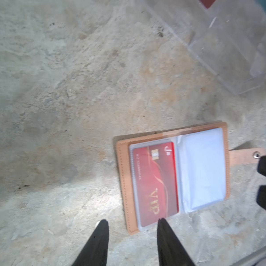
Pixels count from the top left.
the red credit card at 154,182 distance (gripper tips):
94 mm
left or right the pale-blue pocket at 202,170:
right
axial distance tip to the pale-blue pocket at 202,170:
103 mm
